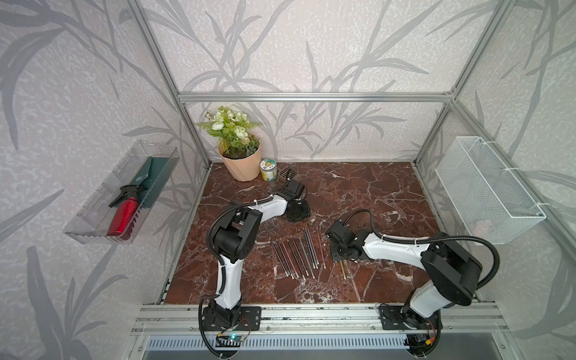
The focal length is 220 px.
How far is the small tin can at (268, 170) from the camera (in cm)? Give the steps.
Physical size ≈ 12.1 cm
Edges: (268, 158), (268, 182)
Apparent size = 182 - 158 = 24 px
Depth = focal length · physical size / apparent size = 220 · 12.1 / 24 = 110.9 cm
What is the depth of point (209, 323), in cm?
73.8
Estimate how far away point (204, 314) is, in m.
0.753
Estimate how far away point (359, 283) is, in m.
0.827
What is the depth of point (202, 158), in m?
1.213
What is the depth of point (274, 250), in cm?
90.2
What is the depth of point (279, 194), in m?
0.767
